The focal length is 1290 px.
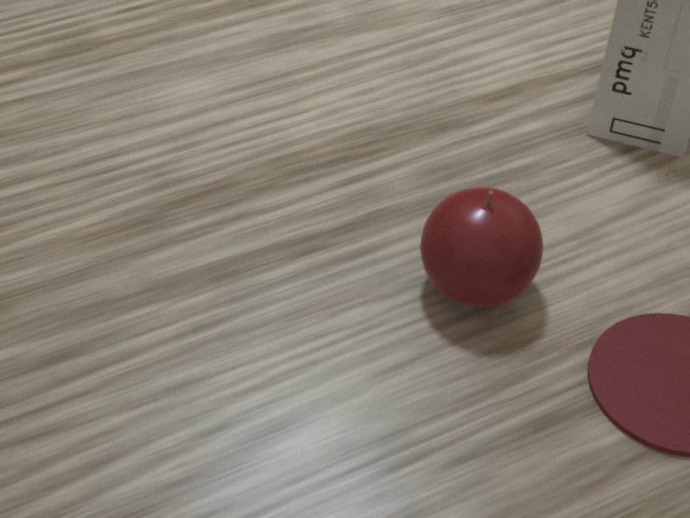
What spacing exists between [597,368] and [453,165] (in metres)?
0.19

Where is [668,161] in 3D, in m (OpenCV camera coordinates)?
(0.219, -0.066, 0.874)

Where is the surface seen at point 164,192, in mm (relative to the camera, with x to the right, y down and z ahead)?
(-116, -42, 825)

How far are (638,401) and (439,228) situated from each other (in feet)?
0.48

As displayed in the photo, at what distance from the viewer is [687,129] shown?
86.1 cm

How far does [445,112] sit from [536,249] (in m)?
0.19

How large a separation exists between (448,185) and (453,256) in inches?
4.97

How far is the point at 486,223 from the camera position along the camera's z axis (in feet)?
2.38

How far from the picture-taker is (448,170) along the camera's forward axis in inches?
33.68

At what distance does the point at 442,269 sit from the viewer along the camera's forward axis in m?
0.73

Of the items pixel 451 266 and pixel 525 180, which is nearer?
pixel 451 266

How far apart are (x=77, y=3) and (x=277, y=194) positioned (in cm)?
26.0

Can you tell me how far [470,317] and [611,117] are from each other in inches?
7.93

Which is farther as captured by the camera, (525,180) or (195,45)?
(195,45)

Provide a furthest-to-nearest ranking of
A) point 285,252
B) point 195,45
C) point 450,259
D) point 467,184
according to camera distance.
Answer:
point 195,45, point 467,184, point 285,252, point 450,259

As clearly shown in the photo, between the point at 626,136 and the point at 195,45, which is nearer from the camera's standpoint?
the point at 626,136

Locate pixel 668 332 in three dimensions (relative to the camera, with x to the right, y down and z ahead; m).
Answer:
(0.190, 0.043, 0.756)

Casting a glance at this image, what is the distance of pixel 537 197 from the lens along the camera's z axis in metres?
0.84

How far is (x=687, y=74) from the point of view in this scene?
0.83 m

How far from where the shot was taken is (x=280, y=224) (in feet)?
2.66

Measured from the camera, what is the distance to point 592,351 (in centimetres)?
74.2

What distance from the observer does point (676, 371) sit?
0.73 m

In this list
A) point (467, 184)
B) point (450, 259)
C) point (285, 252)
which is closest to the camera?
point (450, 259)
